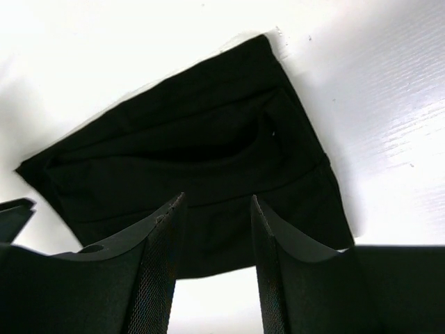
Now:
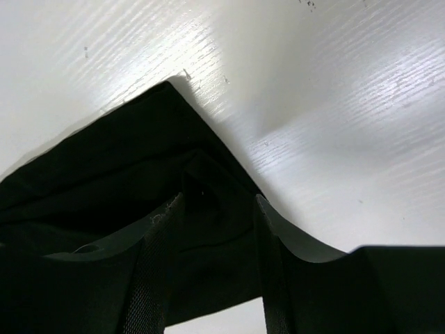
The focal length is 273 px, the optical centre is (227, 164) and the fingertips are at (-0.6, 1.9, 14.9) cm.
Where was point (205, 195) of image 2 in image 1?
[274, 137]
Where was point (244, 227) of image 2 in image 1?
[304, 169]
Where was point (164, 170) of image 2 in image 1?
[241, 113]
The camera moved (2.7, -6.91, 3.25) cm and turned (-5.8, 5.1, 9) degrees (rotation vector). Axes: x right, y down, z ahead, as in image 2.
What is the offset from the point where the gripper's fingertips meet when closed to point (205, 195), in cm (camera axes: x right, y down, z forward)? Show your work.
Same point in image 1: (274, 137)
Lens distortion: small
With the camera's turn undone = (274, 137) rotated by (5.8, -5.1, -9) degrees = (243, 104)
Parallax in y = 104 - 195 = -91 px
Pixels from centre = 104 - 164 = -60 px
Depth = (focal length × move down - pixels from centre × move ahead) / parallax = (273 × (-6.91) - (-60) × 3.25) / (-91) = (-1886.43 - (-195)) / (-91) = -1691.43 / (-91) = 18.6 cm
Right of the camera = (x - centre x) × depth / focal length = (205 - 227) × 18.6 / 273 = -1.5 cm
Down from the camera = (y - centre y) × depth / focal length = (195 - 164) × 18.6 / 273 = 2.1 cm
Offset = (right, down, depth) - fingertips = (-1.5, 2.1, 18.6) - (-0.6, 1.9, 14.9) = (-0.9, 0.2, 3.7) cm
Between the fingers? no
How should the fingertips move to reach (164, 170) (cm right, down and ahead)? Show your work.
Same point in image 1: (241, 113)
Lens distortion: small
With the camera's turn undone = (241, 113) rotated by (5.8, -5.1, -9) degrees = (206, 84)
Parallax in y = 84 - 170 = -86 px
Pixels from centre = 84 - 164 = -80 px
Depth = (focal length × move down - pixels from centre × move ahead) / parallax = (273 × (-6.91) - (-80) × 3.25) / (-86) = (-1886.43 - (-260)) / (-86) = -1626.43 / (-86) = 18.9 cm
Right of the camera = (x - centre x) × depth / focal length = (164 - 227) × 18.9 / 273 = -4.4 cm
Down from the camera = (y - centre y) × depth / focal length = (170 - 164) × 18.9 / 273 = 0.4 cm
Offset = (right, down, depth) - fingertips = (-4.4, 0.4, 18.9) - (-0.6, 1.9, 14.9) = (-3.8, -1.5, 4.0) cm
Between the fingers? no
